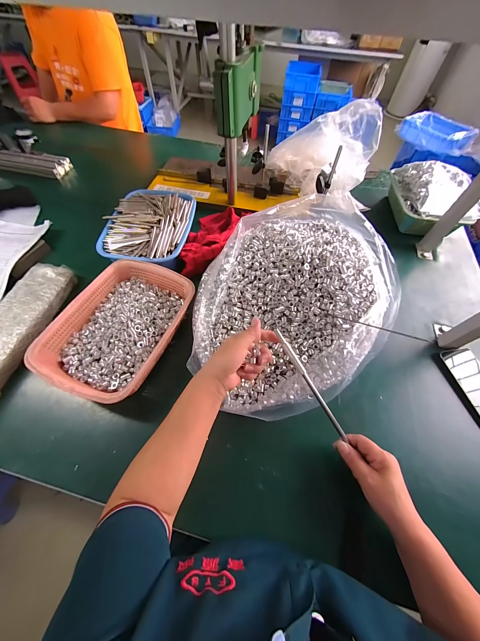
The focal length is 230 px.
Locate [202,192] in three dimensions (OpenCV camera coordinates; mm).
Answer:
(-125, -423, 765)

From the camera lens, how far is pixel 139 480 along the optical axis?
30.5 centimetres

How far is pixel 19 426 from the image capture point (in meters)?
0.398

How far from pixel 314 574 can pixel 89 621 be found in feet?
0.713

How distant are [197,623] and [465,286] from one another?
2.693ft

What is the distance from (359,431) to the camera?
42.6cm

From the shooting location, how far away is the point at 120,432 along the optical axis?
414 mm

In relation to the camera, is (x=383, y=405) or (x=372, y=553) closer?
(x=372, y=553)

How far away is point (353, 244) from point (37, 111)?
1371 mm

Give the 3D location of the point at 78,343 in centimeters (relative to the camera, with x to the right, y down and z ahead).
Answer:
(-32.6, 4.7, 46.5)

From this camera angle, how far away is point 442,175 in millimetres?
633

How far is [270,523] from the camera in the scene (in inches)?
14.80

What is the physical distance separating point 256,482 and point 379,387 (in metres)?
0.299

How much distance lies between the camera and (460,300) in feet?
1.895

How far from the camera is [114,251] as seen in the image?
1.791ft

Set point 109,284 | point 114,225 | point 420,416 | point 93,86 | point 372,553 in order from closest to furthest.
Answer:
point 372,553
point 420,416
point 109,284
point 114,225
point 93,86

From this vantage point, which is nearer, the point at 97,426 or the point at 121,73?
the point at 97,426

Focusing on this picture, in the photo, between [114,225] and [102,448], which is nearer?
[102,448]

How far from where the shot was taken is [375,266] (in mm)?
500

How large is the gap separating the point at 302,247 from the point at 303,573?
0.479m

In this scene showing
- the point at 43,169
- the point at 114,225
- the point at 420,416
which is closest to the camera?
the point at 420,416

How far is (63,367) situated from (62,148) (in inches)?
45.32

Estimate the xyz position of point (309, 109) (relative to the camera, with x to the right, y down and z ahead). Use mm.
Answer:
(573, -1738, 1905)
